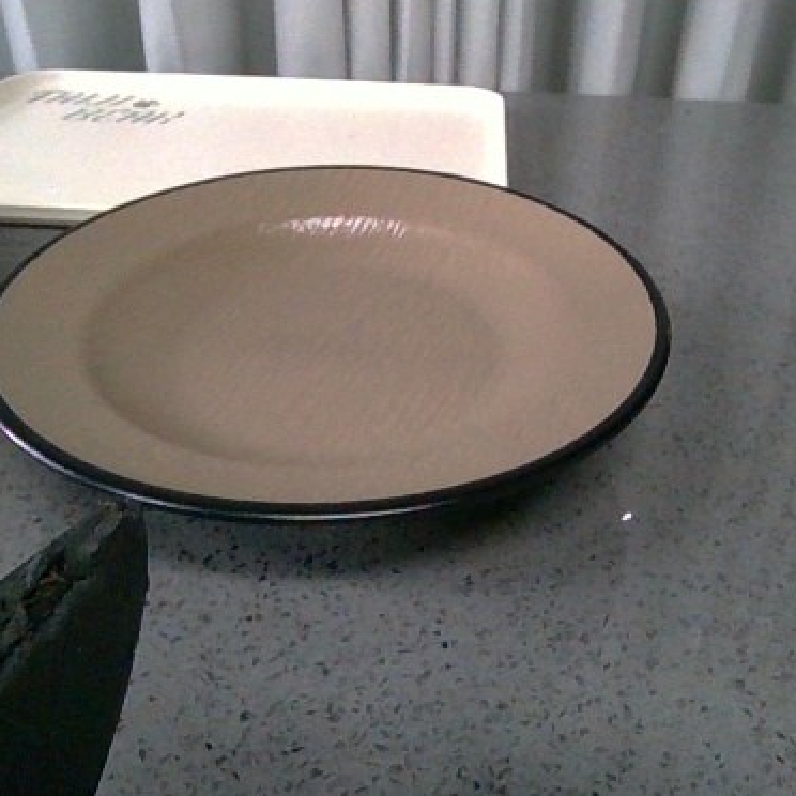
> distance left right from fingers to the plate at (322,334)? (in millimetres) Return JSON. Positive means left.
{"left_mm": 42}
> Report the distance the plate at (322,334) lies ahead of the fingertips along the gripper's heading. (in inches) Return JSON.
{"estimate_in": 8.3}
